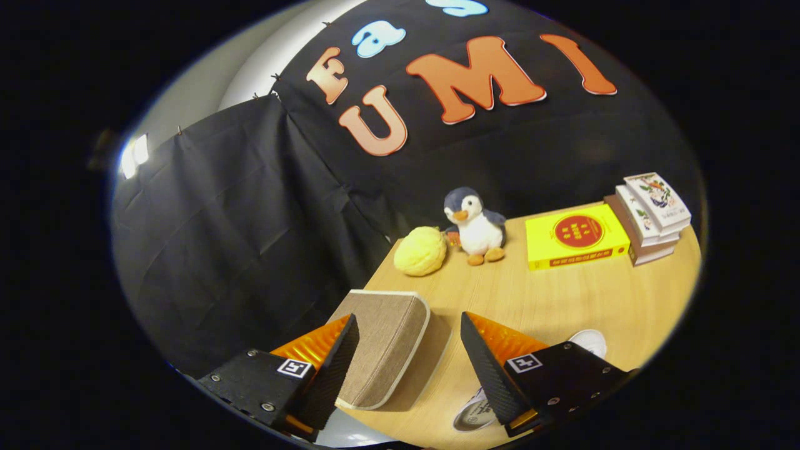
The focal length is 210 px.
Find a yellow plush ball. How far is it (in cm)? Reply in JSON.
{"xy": [420, 250], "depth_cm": 57.9}
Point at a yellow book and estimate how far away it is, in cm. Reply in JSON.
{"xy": [576, 235], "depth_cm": 37.1}
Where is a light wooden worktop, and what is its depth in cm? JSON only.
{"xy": [550, 300], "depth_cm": 32.8}
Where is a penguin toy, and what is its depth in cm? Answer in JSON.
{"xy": [474, 226], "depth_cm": 51.9}
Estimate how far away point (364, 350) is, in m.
0.261
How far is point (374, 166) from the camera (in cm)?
89.1
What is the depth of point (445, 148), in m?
0.658
